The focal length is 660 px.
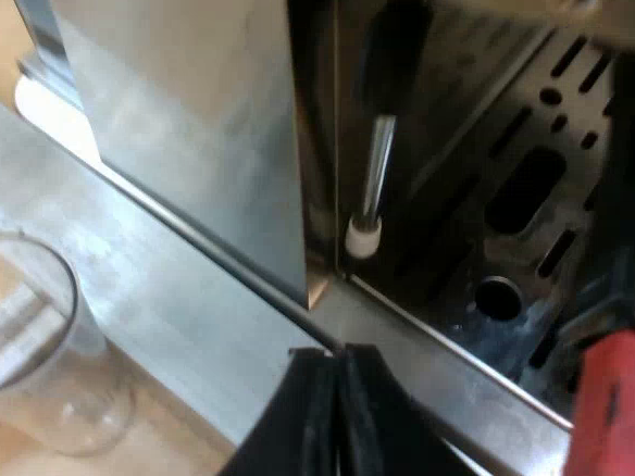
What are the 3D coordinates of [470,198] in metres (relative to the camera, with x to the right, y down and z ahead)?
(0.068, -0.018, 0.293)

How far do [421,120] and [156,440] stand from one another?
178 millimetres

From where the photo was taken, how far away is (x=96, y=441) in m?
0.28

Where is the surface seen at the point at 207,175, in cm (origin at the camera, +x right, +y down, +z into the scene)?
(-4.0, -2.3, 24.0)

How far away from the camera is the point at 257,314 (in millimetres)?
267

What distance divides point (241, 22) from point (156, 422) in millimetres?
194

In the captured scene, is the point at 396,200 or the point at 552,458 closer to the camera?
the point at 552,458

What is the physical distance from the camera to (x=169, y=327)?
0.26 metres

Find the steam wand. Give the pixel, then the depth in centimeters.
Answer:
[375, 161], 19.8 centimeters

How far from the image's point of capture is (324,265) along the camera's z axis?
25.6 centimetres

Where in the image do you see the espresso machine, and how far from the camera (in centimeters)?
(175,119), 22.6 centimeters

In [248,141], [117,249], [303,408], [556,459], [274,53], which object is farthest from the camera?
[117,249]

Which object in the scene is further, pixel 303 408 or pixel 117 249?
pixel 117 249

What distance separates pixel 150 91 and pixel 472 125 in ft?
0.51

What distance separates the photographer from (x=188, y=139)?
230 millimetres

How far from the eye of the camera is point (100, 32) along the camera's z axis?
218 mm

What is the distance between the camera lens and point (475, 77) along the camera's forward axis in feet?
0.93

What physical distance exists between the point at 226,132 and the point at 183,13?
0.04 meters

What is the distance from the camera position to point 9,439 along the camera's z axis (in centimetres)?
28.7

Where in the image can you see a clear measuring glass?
(19, 351)

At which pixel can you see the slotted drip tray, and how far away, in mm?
(530,189), 298 mm
